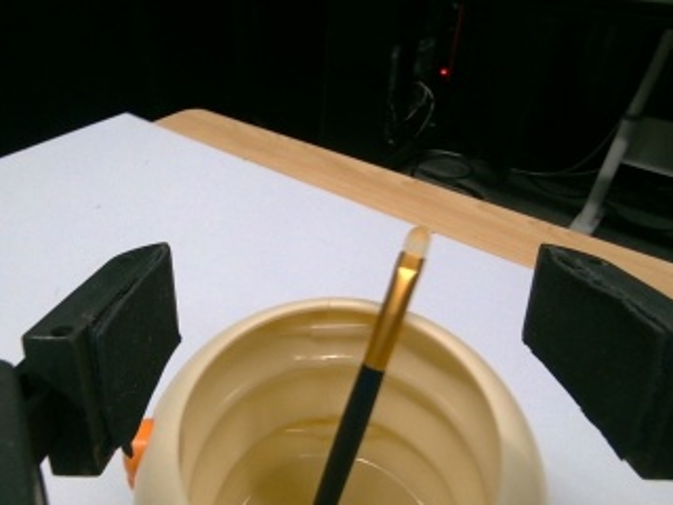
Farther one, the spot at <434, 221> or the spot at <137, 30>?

It's the spot at <137, 30>.

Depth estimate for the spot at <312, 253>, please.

Estimated at 12.8 inches.

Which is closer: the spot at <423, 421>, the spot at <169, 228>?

The spot at <423, 421> is closest.

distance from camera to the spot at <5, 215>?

The camera is 14.0 inches from the spot at <5, 215>.

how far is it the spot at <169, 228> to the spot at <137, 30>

About 39.4 inches.

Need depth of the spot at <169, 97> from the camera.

49.5 inches or so.

